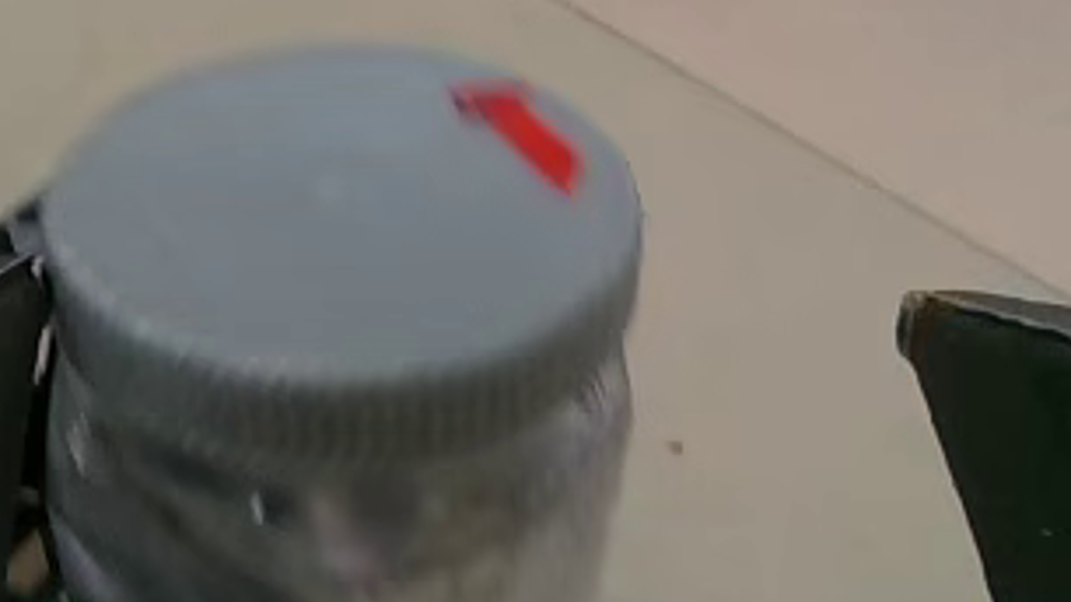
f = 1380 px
0.063 metres of clearance, enough for the grey lid?
Yes.
Looking at this photo, what's the depth of the grey lid, in m? Tell me briefly.
Approximately 0.105 metres.
